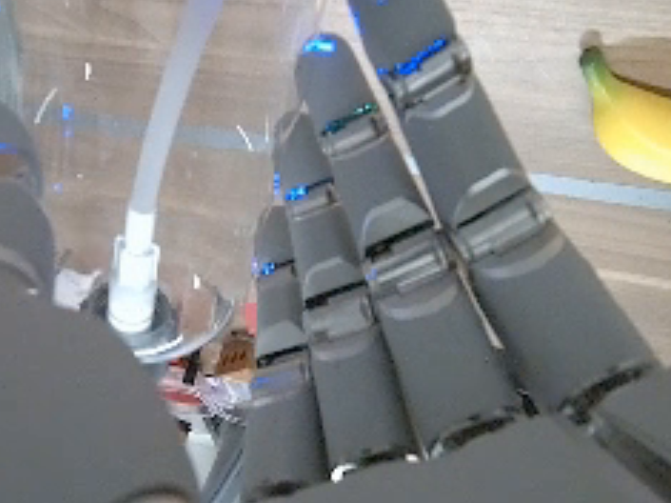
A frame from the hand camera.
(1) What depth does the camera see pixel (658, 287) at?
a) 0.284m
b) 1.002m
c) 0.533m
Solution: c
(2) Pixel (541, 144) is how far from the camera?
a) 0.178m
b) 0.270m
c) 0.117m
d) 0.409m
Solution: d
(3) depth of pixel (669, 175)
a) 0.189m
b) 0.371m
Solution: b
(4) Looking at this photo, what's the depth of pixel (641, 161)?
a) 0.138m
b) 0.084m
c) 0.226m
d) 0.370m
Solution: d
(5) Tell me how far into the scene pixel (566, 81) sits, measured from the camera.
a) 0.365m
b) 0.162m
c) 0.243m
Solution: a
